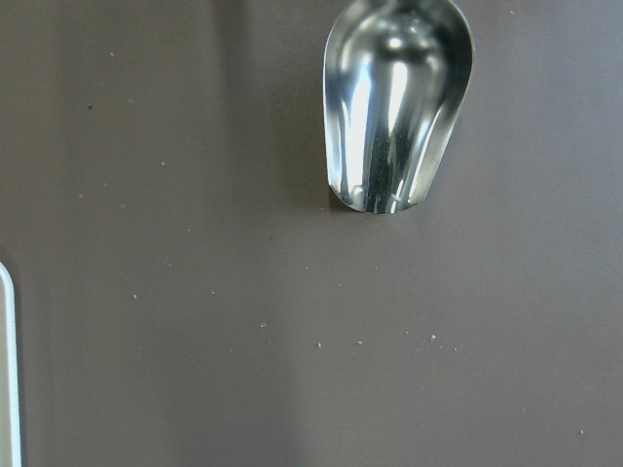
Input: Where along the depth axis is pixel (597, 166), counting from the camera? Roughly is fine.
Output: The camera is 326 millimetres from pixel (597, 166).
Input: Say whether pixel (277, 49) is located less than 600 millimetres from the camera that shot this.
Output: Yes.
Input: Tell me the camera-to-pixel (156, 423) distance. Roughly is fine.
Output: Roughly 322 millimetres from the viewpoint.
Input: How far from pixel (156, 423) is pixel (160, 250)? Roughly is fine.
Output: Roughly 124 millimetres.
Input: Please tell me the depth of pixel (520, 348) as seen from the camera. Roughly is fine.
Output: Depth: 319 millimetres.
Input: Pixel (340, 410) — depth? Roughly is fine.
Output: Pixel (340, 410) sits about 319 millimetres away.
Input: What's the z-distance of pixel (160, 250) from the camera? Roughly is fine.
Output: 329 millimetres, roughly.
